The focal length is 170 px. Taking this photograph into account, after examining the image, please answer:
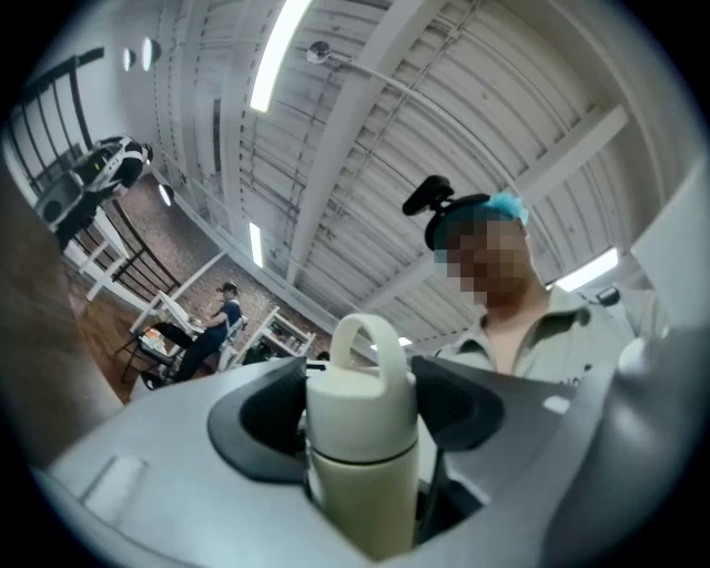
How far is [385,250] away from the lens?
7.117 ft

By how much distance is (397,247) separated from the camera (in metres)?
2.059

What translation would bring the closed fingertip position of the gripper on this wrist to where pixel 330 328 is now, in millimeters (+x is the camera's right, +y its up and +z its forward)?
(-614, -1187, 3706)

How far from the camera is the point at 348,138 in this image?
125.5cm

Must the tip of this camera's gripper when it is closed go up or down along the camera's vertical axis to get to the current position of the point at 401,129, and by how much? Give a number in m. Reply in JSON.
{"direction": "up", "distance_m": 1.339}

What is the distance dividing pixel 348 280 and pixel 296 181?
1.773 meters

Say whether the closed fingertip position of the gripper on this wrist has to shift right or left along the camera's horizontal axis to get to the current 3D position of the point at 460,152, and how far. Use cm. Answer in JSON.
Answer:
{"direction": "right", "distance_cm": 87.9}

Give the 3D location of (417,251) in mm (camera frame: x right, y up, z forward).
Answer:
(760, 311, 1963)

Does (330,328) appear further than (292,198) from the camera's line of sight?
Yes

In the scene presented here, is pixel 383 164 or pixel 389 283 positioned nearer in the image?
pixel 383 164

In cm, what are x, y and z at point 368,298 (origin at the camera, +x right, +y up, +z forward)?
(22.8, -38.8, 285.6)

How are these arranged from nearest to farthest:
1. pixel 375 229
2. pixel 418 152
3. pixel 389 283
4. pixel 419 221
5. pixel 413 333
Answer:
pixel 418 152, pixel 419 221, pixel 375 229, pixel 389 283, pixel 413 333

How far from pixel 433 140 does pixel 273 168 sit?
201.6cm

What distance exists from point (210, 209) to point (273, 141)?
2.819 m

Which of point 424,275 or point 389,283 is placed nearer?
point 424,275

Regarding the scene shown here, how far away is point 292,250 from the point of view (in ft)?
8.206

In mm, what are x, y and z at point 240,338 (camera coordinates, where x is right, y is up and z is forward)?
(-2306, -1249, 2834)

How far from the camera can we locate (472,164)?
1098mm

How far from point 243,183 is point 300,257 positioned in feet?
5.570

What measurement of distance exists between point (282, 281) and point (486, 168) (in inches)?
148.92

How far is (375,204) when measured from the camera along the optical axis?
1.782 metres

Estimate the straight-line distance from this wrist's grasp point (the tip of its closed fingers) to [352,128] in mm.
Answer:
1687

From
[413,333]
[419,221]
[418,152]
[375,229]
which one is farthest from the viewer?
[413,333]

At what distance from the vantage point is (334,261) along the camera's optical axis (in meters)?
2.771

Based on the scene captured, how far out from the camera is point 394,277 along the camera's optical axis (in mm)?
2378

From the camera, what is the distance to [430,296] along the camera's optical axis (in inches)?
93.11

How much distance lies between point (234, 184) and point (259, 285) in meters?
2.172
